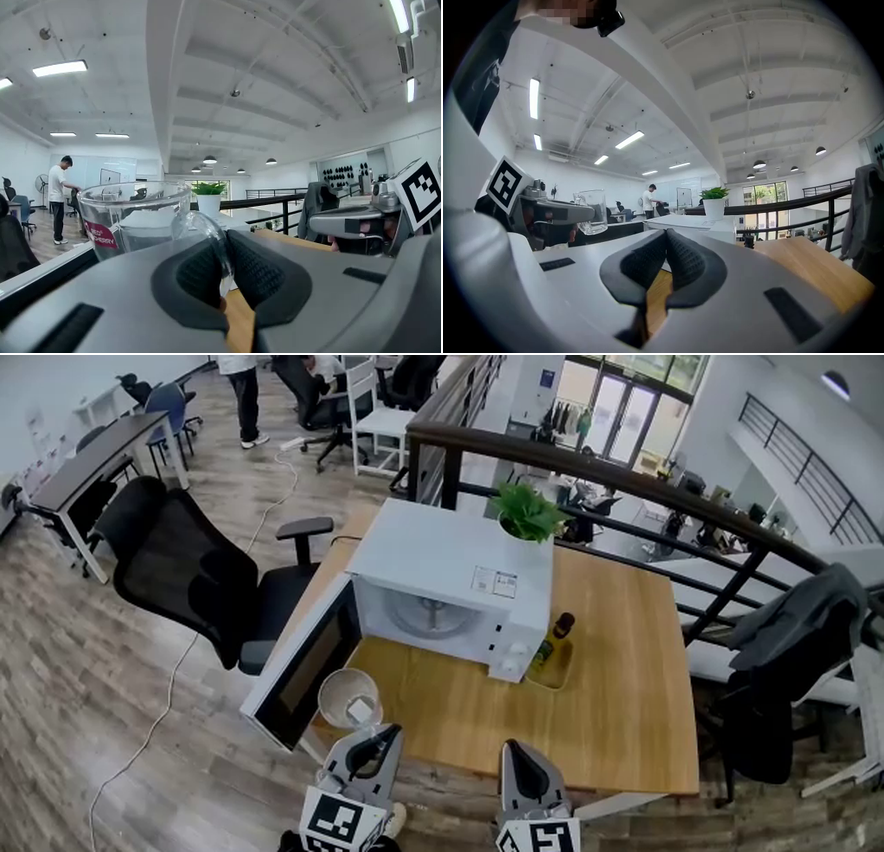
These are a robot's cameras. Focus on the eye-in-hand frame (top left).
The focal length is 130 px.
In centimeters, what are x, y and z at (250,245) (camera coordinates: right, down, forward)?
(2.0, 4.8, 8.4)

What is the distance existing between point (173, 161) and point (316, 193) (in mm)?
7008

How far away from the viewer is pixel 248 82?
9.394ft

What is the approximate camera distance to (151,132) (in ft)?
16.238

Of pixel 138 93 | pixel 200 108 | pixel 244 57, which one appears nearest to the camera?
pixel 244 57

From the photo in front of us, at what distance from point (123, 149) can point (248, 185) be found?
6.370 meters

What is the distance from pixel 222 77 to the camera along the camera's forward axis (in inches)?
107.96

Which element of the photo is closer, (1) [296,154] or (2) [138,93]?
(2) [138,93]

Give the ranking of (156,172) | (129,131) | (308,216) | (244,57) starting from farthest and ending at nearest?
1. (156,172)
2. (129,131)
3. (244,57)
4. (308,216)

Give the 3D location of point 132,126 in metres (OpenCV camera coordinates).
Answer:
(-3.557, -1.953, 4.521)

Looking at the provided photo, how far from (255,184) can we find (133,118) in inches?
257.05

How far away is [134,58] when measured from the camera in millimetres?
1890

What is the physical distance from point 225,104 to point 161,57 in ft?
10.818

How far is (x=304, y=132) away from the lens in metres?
5.645

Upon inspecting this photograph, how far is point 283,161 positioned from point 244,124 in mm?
3261

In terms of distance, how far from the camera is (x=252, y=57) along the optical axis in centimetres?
212.2

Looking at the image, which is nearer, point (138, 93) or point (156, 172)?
point (138, 93)

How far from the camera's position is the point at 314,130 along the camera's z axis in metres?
5.277

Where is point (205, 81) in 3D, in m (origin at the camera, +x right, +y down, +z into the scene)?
(-0.386, -2.415, 2.862)

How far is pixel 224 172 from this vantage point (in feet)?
24.823

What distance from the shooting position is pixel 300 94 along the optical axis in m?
3.044

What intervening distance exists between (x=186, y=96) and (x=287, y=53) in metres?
2.766
